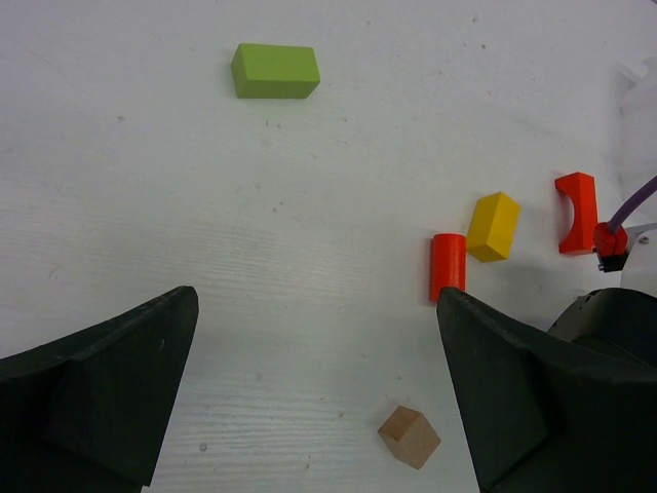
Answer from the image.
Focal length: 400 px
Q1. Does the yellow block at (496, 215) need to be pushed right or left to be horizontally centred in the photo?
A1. Left

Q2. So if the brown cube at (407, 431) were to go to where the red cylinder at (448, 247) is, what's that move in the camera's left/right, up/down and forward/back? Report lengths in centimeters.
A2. Right: 3.8 cm, up: 11.3 cm, forward: 4.7 cm

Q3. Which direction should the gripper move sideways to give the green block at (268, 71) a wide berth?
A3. Right

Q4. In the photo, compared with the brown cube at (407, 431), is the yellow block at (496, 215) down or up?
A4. Up

